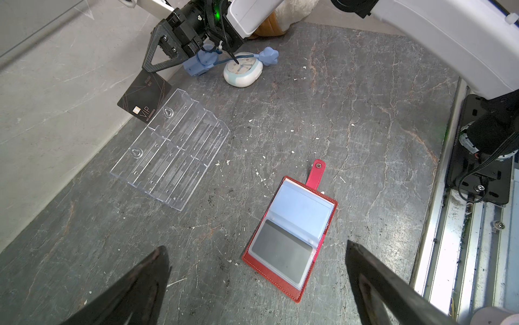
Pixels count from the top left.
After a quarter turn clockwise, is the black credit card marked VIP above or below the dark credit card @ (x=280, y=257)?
above

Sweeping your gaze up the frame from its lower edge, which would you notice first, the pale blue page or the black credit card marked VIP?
the pale blue page

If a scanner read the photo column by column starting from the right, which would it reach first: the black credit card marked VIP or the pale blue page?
the pale blue page

